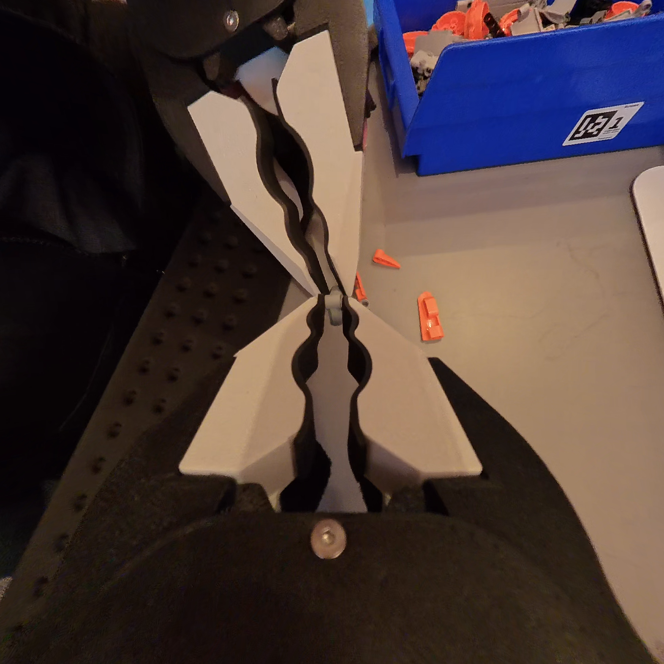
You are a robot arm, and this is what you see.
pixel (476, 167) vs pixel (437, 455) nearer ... pixel (437, 455)
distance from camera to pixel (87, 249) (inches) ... 9.1
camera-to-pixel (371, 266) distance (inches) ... 9.7
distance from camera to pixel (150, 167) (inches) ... 10.0
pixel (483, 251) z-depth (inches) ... 9.5
